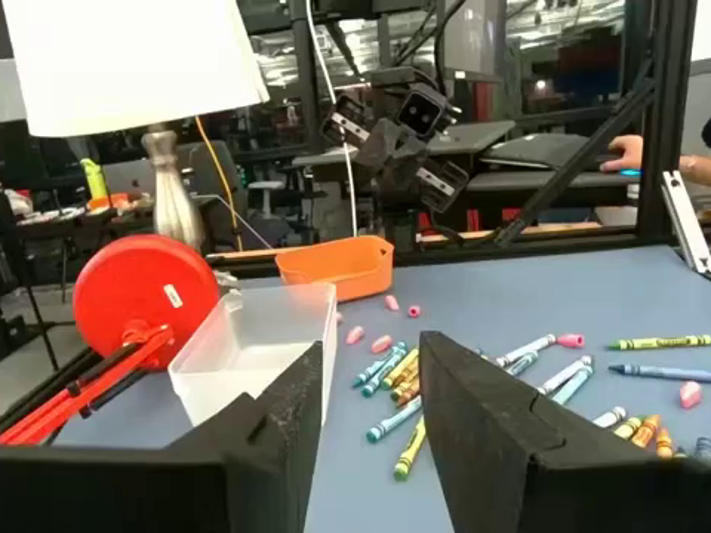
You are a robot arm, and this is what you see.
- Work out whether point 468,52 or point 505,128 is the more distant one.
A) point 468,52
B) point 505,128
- B
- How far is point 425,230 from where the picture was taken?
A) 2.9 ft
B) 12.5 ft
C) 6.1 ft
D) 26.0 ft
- A
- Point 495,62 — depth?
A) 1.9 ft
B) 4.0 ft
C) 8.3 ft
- B
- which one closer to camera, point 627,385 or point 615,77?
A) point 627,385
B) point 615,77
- A
